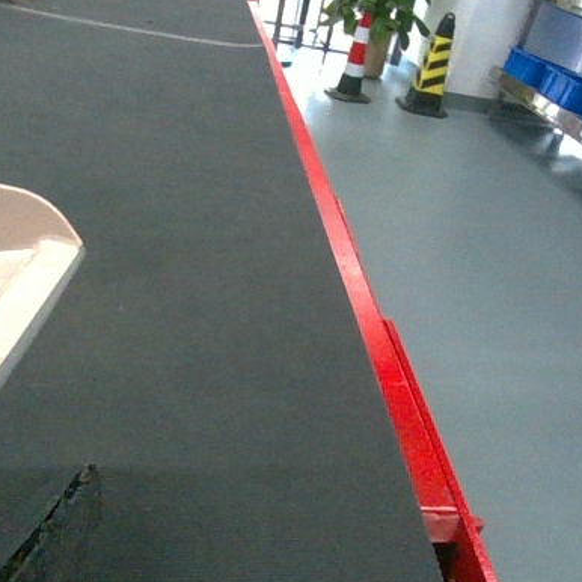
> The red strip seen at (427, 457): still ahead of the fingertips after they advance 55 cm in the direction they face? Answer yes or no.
No
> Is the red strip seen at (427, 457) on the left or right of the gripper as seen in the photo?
Right
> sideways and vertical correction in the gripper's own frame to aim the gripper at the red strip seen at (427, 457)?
Right 9.6 cm, down 24.3 cm
